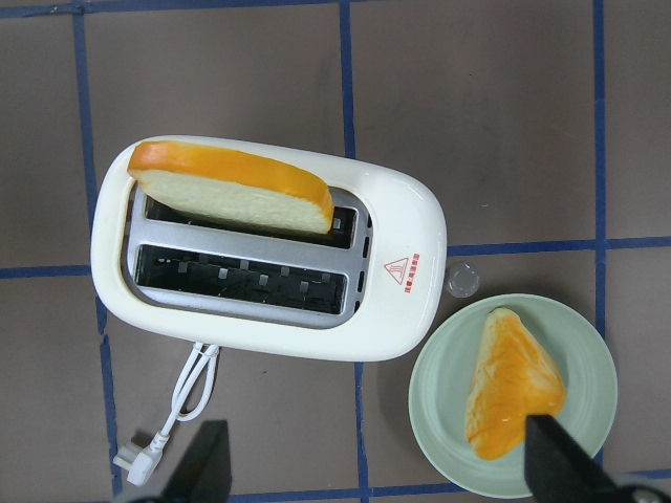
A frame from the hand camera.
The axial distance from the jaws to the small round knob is 0.167 meters.
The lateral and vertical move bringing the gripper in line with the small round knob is 0.071 meters right and 0.020 meters up.
